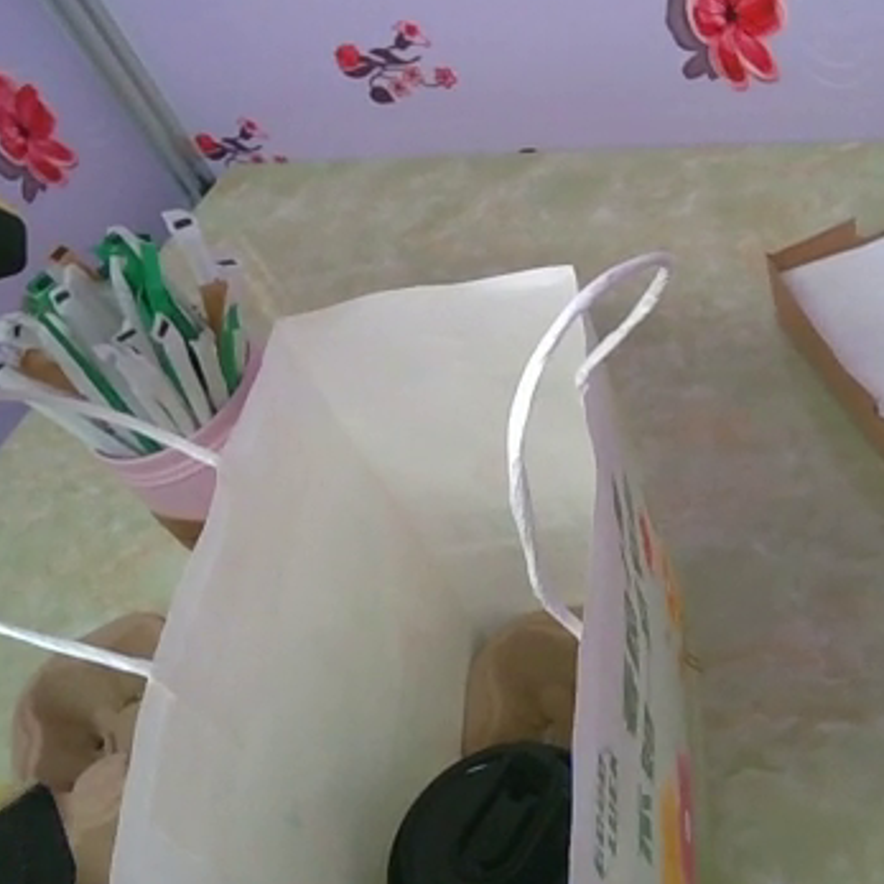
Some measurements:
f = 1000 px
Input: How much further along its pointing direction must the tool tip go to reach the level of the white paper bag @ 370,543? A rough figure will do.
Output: 28 centimeters.
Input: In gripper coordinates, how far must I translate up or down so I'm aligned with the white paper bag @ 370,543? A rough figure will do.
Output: Down 14 centimeters.
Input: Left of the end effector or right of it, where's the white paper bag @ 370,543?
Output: Left.
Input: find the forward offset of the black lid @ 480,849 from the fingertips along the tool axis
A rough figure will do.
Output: 18 centimeters.
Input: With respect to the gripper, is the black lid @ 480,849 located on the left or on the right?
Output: Left.
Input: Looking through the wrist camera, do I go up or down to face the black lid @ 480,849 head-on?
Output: Down.
